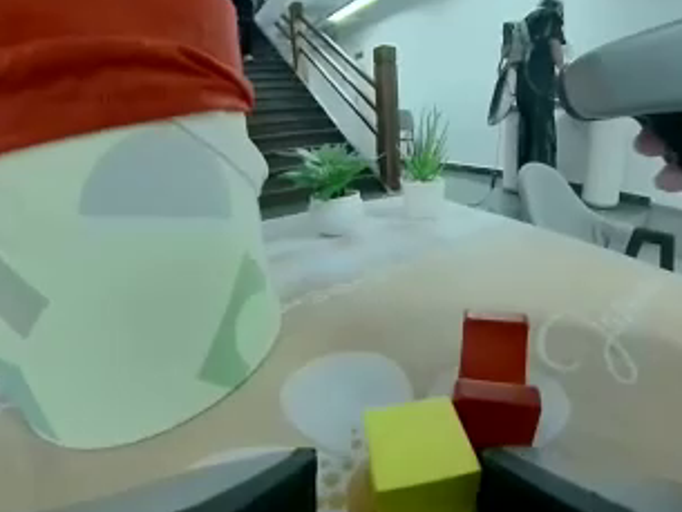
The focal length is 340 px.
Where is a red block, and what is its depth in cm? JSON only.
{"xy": [493, 340], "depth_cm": 14.8}
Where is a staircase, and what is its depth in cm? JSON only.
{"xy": [285, 121], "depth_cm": 317.5}
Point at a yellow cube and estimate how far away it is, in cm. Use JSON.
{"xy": [419, 452], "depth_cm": 9.0}
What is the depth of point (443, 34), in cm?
327.9
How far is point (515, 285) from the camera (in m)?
0.245
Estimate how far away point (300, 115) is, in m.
3.311
